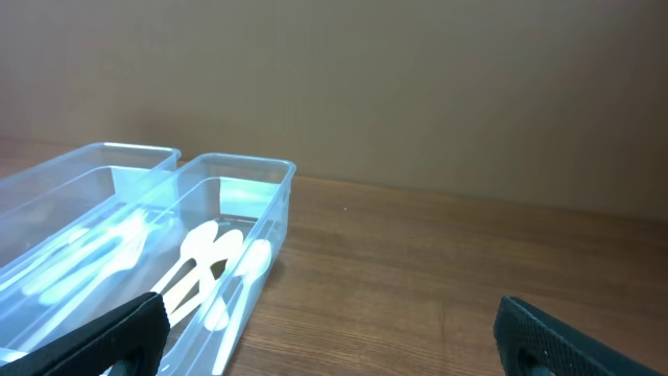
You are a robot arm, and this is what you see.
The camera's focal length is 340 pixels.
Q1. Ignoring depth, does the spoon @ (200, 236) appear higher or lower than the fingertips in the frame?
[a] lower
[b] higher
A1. b

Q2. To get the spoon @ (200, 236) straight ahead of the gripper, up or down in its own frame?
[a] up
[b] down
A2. b

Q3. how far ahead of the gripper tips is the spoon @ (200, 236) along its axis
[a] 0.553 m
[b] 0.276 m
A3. b

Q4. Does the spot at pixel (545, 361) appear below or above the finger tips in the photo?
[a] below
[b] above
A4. a

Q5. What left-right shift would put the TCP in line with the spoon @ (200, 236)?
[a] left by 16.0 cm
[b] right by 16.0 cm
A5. a

